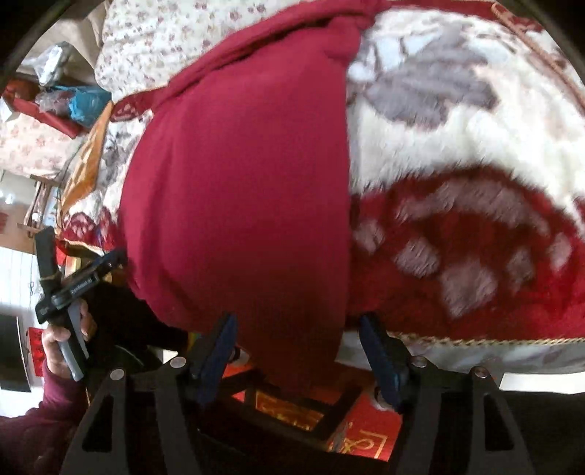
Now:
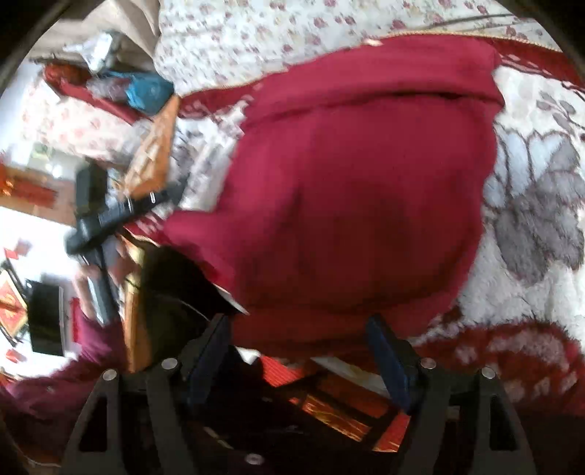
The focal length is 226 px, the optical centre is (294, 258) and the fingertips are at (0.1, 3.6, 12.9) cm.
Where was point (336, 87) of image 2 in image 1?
[223, 48]
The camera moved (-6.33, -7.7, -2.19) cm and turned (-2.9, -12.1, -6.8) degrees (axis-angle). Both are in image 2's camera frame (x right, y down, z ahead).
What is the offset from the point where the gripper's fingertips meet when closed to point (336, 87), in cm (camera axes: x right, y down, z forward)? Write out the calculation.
In image 1: (223, 48)
Lens distortion: too large to triangulate
Depth by eye ~ 18.8 cm
Right of the camera ~ 4.5 cm
Down from the camera ~ -18.5 cm
Offset = (right, down, depth) - fingertips = (4.5, -18.5, 18.8) - (0.1, 3.6, 12.9) = (4.4, -22.1, 5.9) cm
Between the fingers? no
